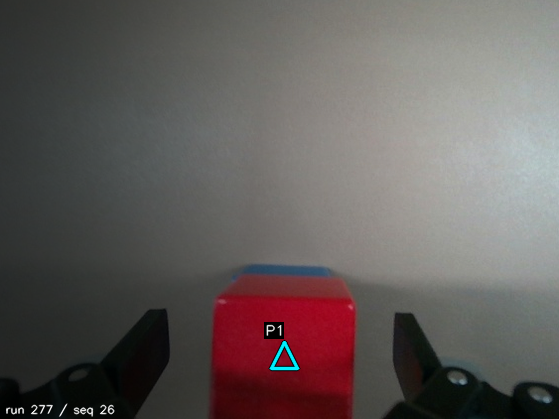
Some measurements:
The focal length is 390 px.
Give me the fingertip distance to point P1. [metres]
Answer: 0.029 m
